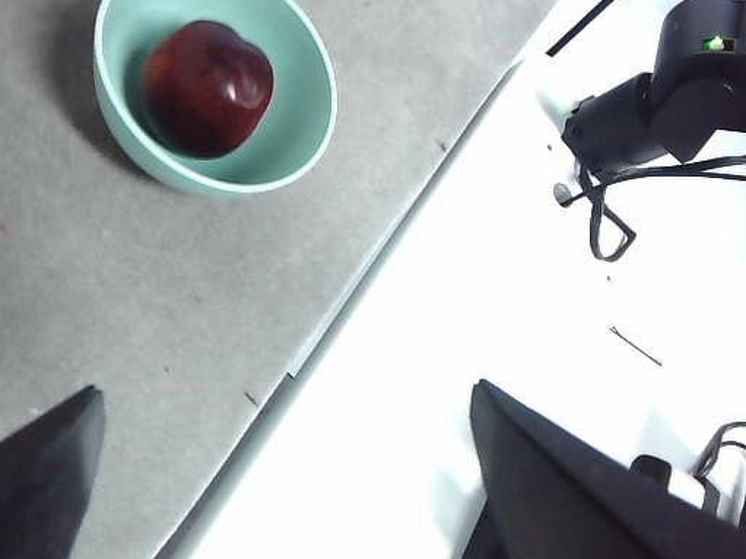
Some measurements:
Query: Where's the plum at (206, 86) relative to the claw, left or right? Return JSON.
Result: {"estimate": "left"}
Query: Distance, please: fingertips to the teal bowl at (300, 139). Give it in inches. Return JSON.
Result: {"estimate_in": 9.1}
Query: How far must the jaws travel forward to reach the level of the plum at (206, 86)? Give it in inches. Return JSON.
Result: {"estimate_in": 7.8}
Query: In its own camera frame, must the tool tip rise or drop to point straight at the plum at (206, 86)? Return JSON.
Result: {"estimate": "up"}
